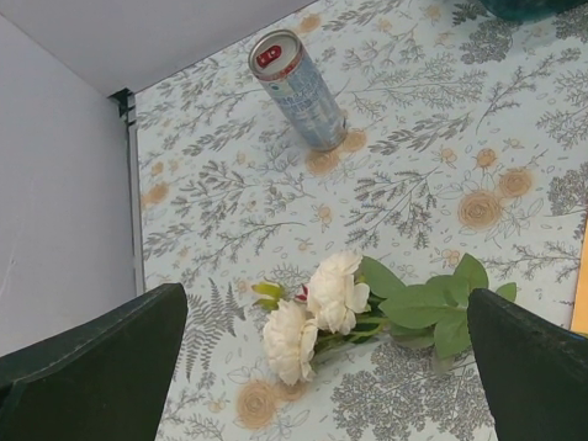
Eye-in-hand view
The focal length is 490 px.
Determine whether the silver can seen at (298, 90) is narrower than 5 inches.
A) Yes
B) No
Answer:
A)
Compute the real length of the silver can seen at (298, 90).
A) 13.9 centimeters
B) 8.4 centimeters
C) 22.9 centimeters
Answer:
A)
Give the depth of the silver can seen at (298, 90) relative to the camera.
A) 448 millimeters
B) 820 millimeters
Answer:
A)
